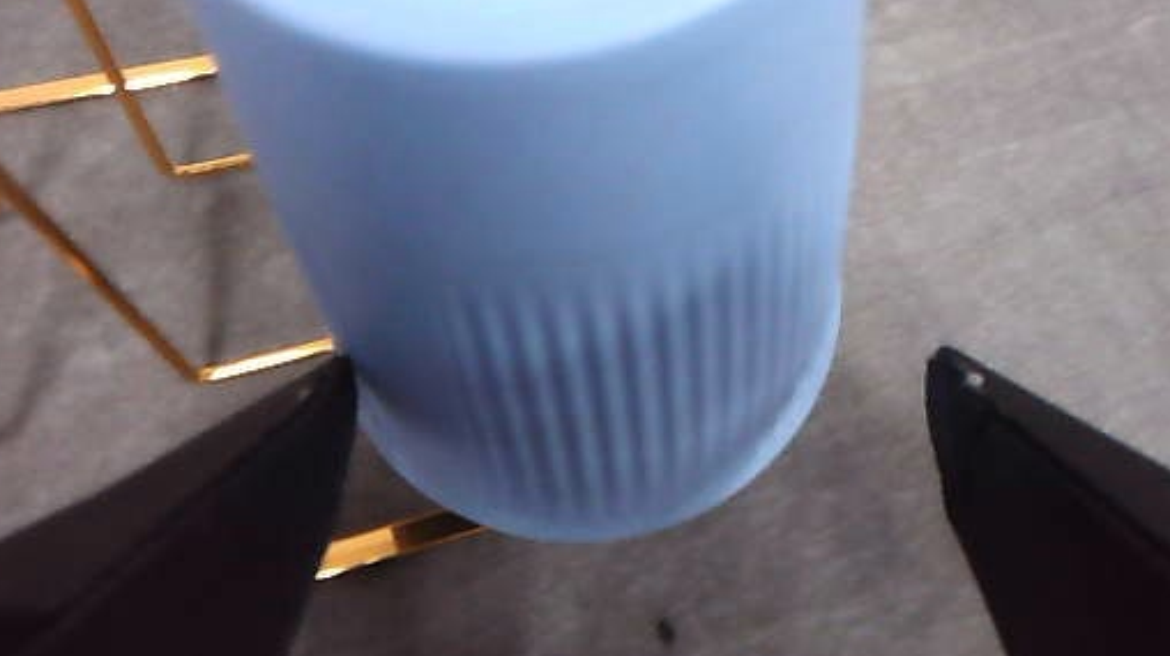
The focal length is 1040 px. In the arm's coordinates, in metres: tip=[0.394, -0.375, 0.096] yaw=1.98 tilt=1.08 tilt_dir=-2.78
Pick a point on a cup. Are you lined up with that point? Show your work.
Cup: at (510, 17)
Going straight down, the gripper lands at: (643, 387)
Error right in the image ≈ -0.016 m
Error up in the image ≈ -0.011 m (measured parallel to the ground, though from here the point appears above the landing spot)
Image right, in the arm's axes = (cos(yaw), sin(yaw)) = (cos(1.98), sin(1.98)) = (-0.398, 0.917)
Image up, in the arm's axes = (-sin(yaw), cos(yaw)) = (-0.917, -0.398)
Move = error right · image right + error up · image up = -0.016 · (-0.398, 0.917) + (-0.011) · (-0.917, -0.398) = (0.016, -0.010) m
New position = tip + move = (0.394, -0.375) + (0.016, -0.010) = (0.410, -0.385) m
Length of the move = √(0.016² + (-0.010)²) = 0.019 m
Lined up (within 0.02 m)? 0.019 < 0.02, so yes
